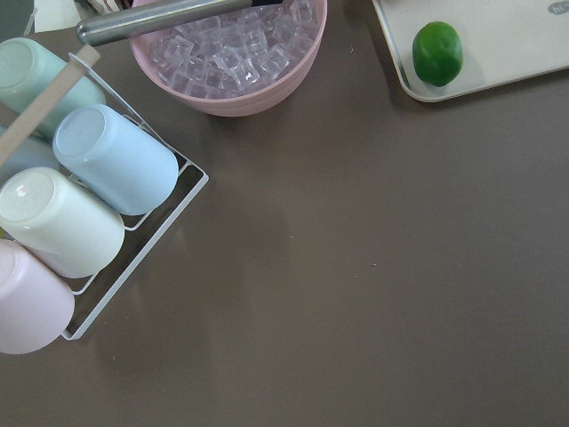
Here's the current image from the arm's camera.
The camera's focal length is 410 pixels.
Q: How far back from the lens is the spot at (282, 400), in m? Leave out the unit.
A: 0.402
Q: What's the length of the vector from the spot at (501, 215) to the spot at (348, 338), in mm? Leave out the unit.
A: 200
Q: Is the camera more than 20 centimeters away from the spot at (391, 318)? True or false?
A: true
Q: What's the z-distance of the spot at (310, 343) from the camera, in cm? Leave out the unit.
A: 41.2
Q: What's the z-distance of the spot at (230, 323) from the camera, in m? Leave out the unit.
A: 0.426
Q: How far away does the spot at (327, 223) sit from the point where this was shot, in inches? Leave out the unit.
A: 17.3
